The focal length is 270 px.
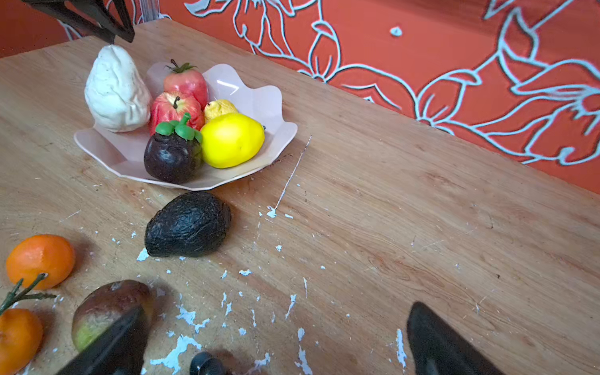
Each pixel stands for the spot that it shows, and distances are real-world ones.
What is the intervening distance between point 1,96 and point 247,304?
0.477 m

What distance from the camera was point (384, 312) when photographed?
0.281m

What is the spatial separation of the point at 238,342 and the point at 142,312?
6.46 inches

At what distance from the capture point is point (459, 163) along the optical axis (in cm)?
48.6

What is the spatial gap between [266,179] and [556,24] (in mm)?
470

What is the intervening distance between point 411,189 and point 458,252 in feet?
0.324

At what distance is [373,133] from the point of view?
0.496 metres

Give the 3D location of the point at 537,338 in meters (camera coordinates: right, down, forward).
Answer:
(0.235, 0.139, 0.300)

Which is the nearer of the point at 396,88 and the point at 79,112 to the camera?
the point at 79,112

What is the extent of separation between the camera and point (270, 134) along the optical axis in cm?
36.3

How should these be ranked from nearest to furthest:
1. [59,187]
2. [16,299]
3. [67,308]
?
[16,299]
[67,308]
[59,187]

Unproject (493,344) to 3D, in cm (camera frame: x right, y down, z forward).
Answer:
(18.3, 13.9, 28.5)

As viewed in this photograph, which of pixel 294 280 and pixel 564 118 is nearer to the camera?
pixel 294 280

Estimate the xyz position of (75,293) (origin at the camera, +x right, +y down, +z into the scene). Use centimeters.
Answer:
(-20.0, 8.8, 23.0)

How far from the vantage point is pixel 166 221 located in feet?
0.790

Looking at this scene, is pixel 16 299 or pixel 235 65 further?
pixel 235 65

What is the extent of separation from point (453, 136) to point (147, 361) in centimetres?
57.9

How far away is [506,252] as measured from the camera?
1.207ft

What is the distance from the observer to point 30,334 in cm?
19.0

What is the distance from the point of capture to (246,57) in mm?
607

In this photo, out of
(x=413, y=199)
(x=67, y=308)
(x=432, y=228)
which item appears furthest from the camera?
(x=413, y=199)

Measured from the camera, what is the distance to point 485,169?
489 millimetres

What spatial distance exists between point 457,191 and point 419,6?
0.297 metres
